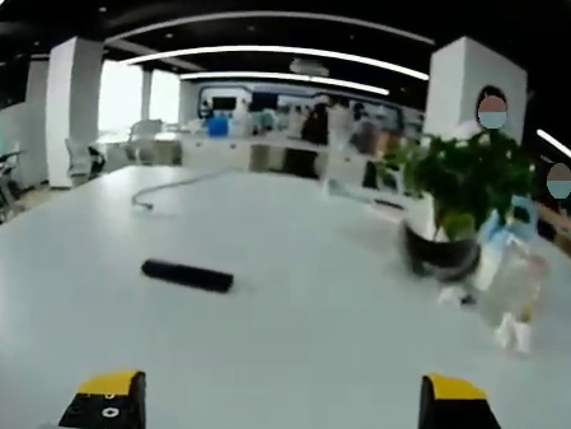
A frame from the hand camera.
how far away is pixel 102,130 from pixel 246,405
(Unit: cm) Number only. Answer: 555.7
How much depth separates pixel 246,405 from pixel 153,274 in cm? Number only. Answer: 17.4
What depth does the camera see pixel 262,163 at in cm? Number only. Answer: 339.8
